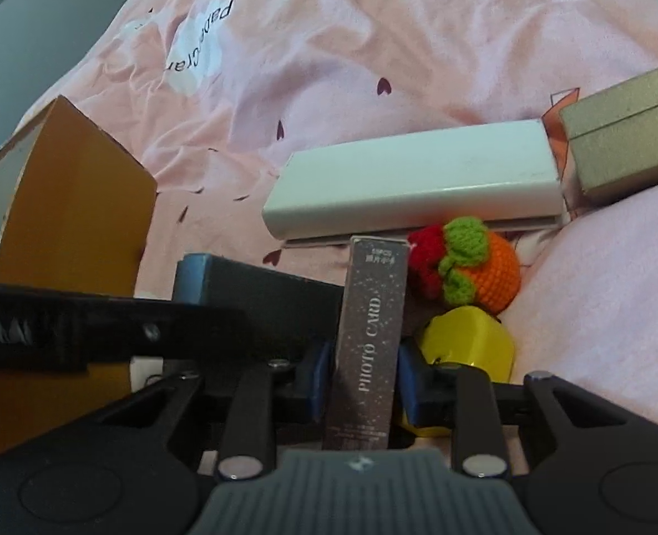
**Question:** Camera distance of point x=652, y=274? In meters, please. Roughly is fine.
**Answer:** 0.10 meters

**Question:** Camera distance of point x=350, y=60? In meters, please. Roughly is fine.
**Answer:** 0.26 meters

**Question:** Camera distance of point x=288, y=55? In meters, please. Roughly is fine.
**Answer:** 0.28 meters

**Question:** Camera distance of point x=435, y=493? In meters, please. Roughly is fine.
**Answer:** 0.05 meters

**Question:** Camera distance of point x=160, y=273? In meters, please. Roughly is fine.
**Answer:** 0.26 meters

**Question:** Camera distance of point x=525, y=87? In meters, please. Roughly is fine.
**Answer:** 0.21 meters

